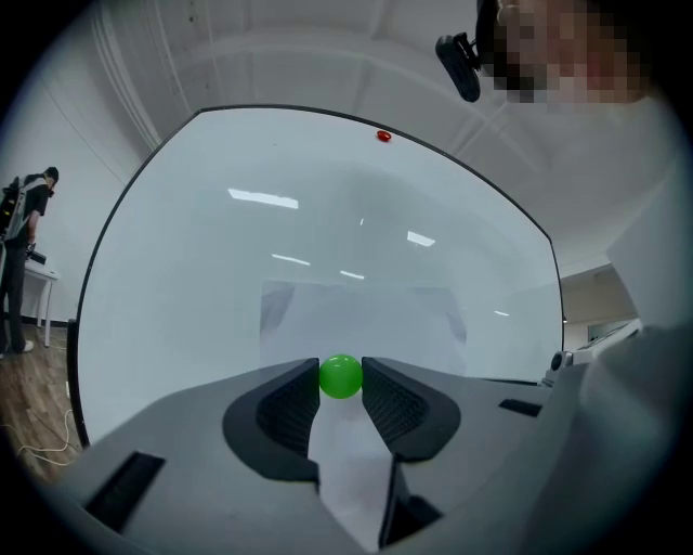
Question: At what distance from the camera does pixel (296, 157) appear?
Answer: 8.4 in

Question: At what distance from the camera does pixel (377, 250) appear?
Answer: 7.8 in

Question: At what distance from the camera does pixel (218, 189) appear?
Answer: 7.1 in

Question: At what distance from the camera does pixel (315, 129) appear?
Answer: 9.3 in

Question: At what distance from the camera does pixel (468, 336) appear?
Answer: 7.8 in

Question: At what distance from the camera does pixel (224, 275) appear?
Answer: 6.3 in

